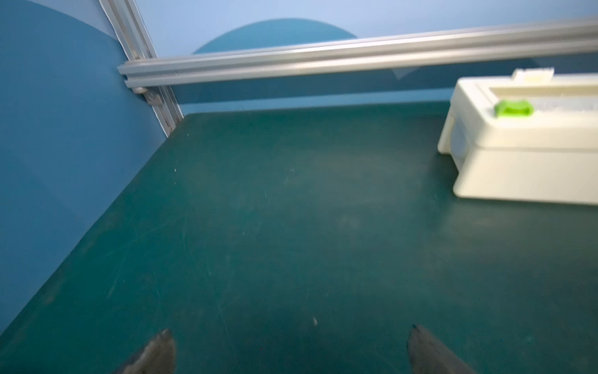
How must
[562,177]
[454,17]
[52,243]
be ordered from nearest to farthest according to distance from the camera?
1. [562,177]
2. [52,243]
3. [454,17]

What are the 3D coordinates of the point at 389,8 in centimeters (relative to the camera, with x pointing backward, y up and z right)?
(-34.4, 24.0, 12.9)

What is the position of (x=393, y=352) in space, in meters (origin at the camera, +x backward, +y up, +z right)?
(-0.150, -0.101, 0.061)

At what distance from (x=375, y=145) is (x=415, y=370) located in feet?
0.81

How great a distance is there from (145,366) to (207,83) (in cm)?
42.5

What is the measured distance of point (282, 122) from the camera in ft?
1.18

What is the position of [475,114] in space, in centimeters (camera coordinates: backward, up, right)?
(-19.6, 5.6, 14.4)

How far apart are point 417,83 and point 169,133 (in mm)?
445

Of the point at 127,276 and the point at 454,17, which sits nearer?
the point at 127,276

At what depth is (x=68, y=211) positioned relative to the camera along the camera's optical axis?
27.9 centimetres

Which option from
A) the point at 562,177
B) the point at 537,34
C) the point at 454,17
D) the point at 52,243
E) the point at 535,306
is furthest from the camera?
the point at 454,17

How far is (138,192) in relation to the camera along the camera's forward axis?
0.28 meters

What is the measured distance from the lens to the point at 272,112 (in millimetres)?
385

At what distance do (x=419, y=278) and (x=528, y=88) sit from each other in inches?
7.54

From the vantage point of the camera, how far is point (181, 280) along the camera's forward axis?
0.652ft

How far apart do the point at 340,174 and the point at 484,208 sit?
13.7 cm

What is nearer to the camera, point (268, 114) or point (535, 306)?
point (535, 306)

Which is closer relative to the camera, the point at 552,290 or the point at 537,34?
the point at 552,290

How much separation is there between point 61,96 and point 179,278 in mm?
284

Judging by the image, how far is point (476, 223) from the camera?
0.689 feet

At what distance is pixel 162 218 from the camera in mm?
250

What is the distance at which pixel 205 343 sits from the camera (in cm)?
16.3

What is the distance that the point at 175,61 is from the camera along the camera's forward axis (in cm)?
35.7
